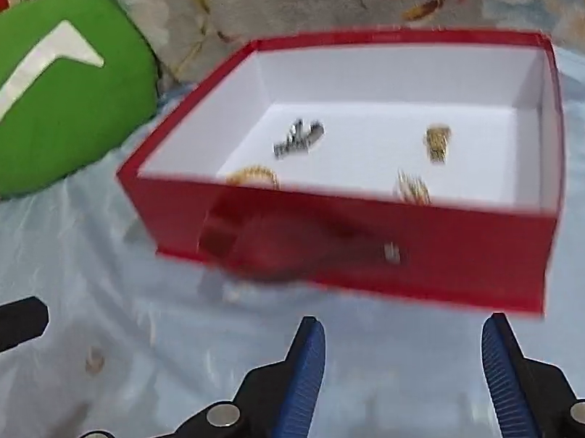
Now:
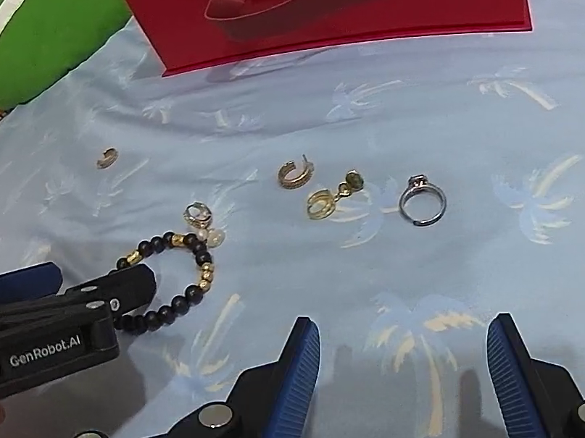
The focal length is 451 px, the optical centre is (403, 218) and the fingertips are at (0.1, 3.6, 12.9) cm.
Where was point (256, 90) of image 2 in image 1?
[247, 334]
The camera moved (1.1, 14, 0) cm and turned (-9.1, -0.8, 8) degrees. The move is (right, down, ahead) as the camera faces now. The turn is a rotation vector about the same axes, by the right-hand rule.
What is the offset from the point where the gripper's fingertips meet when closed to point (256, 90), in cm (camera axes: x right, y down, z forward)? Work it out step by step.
Match in image 1: (247, 334)
Lens distortion: too large to triangulate
Depth: about 29.9 cm
Right of the camera: about -10.4 cm
Down from the camera: about -9.2 cm
Offset = (right, down, depth) - fingertips = (-10.4, -9.2, 29.9) - (0.1, 3.6, 12.9) = (-10.5, -12.8, 17.0) cm
If I closed now, would that point be between the fingertips? no
